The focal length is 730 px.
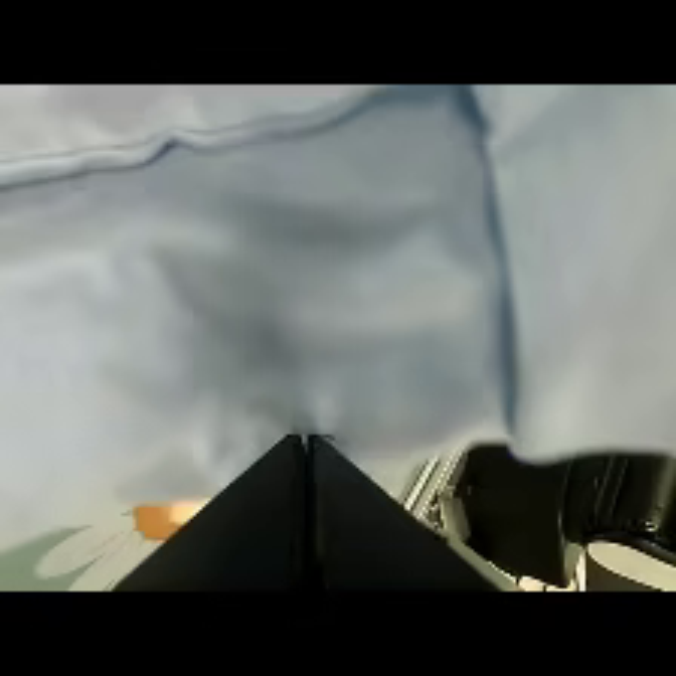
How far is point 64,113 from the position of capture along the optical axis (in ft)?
0.71

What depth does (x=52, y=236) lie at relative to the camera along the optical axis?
0.734 feet

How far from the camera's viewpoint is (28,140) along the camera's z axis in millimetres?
210

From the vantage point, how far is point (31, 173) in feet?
0.70
